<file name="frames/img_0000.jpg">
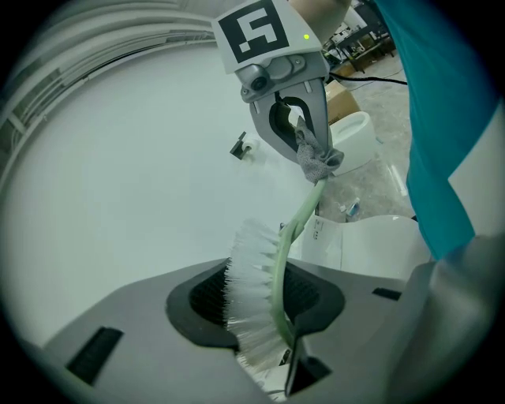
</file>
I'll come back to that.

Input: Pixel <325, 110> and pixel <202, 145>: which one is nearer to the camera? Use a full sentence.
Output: The nearer to the camera, of pixel <325, 110> and pixel <202, 145>, is pixel <325, 110>.
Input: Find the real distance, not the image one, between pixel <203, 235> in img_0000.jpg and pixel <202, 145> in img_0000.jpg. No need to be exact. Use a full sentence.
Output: Measured in 3D, the distance from pixel <203, 235> in img_0000.jpg to pixel <202, 145> in img_0000.jpg is 54 centimeters.
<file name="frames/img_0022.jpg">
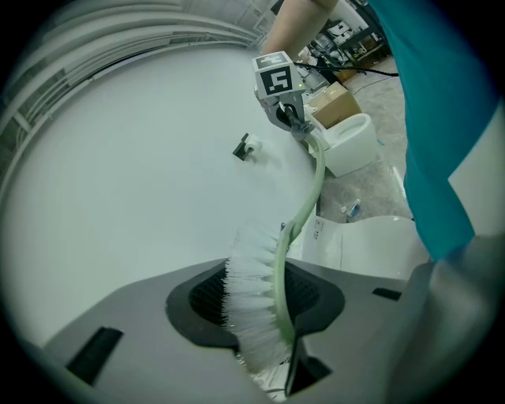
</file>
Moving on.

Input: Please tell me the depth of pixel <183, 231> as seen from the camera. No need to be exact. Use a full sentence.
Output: From where the picture was taken, pixel <183, 231> is about 52 centimeters away.
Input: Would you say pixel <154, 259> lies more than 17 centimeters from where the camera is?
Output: Yep
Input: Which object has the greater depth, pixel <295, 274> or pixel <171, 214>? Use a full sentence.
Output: Between pixel <171, 214> and pixel <295, 274>, the one that lies farther from the camera is pixel <171, 214>.
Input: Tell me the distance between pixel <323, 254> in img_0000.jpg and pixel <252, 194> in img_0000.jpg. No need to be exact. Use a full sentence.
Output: The real-world distance between pixel <323, 254> in img_0000.jpg and pixel <252, 194> in img_0000.jpg is approximately 56 centimeters.
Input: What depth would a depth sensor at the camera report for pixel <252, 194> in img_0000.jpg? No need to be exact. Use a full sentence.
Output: The distance from the camera to pixel <252, 194> in img_0000.jpg comes out to 79 centimeters.
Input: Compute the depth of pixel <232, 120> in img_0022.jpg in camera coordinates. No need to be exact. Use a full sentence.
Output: In camera coordinates, pixel <232, 120> in img_0022.jpg has a depth of 88 centimeters.
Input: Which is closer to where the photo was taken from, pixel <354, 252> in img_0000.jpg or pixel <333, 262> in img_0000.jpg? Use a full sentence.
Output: Of pixel <333, 262> in img_0000.jpg and pixel <354, 252> in img_0000.jpg, the one nearer the lens is pixel <354, 252> in img_0000.jpg.
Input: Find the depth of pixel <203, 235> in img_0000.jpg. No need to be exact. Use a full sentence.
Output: Pixel <203, 235> in img_0000.jpg is at a depth of 56 centimeters.
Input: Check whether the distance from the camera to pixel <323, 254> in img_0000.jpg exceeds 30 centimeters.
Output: Yep
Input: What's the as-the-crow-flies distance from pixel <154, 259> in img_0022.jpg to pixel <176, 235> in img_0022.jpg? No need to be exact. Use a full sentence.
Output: The Euclidean distance from pixel <154, 259> in img_0022.jpg to pixel <176, 235> in img_0022.jpg measures 15 centimeters.
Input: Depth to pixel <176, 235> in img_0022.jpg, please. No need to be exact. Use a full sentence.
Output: The estimated depth of pixel <176, 235> in img_0022.jpg from the camera is 50 centimeters.
